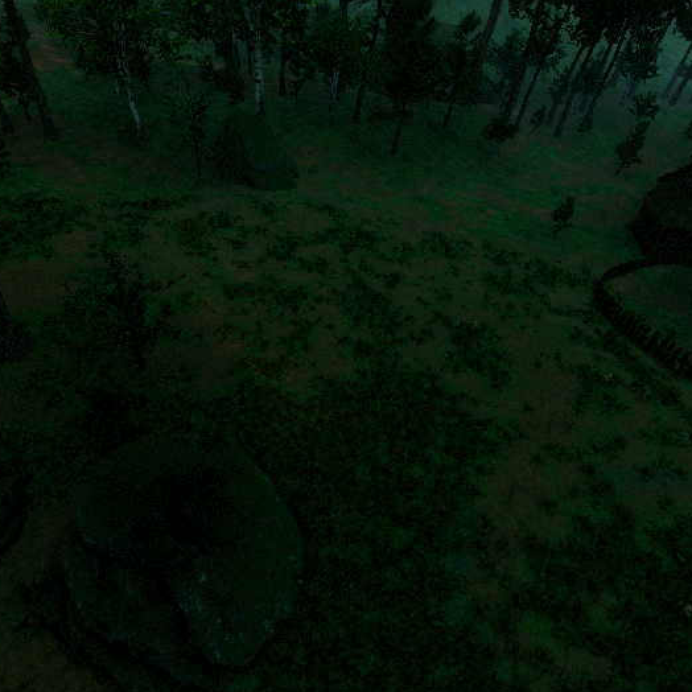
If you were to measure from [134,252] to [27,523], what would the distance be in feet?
60.3

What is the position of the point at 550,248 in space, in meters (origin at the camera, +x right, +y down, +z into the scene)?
(17.82, -8.45, 37.53)

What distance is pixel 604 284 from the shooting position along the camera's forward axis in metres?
33.9

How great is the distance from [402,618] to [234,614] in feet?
17.6

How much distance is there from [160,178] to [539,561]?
3984 cm

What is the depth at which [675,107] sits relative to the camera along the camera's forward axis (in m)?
72.1

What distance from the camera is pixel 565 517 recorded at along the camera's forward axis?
16.8m

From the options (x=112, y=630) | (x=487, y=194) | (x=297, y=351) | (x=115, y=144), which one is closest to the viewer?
(x=112, y=630)

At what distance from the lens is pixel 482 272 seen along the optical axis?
32.9 m

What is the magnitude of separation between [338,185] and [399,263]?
48.9ft

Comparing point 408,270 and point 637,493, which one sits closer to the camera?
point 637,493

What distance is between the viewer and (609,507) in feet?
56.6

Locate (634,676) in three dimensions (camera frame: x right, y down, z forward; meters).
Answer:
(8.77, 10.08, 12.72)

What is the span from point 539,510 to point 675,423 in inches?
347

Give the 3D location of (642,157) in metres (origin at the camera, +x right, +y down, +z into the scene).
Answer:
(42.21, -26.75, 61.75)

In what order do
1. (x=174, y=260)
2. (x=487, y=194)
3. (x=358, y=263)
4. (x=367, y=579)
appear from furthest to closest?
1. (x=487, y=194)
2. (x=358, y=263)
3. (x=174, y=260)
4. (x=367, y=579)

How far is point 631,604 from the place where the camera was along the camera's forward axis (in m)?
14.5

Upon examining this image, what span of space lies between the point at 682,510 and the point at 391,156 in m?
42.7

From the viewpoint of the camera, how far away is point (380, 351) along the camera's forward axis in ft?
77.1

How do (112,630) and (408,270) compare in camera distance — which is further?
(408,270)

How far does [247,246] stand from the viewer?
98.8ft

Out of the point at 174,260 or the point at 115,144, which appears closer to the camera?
the point at 174,260

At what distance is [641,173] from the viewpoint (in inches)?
2250
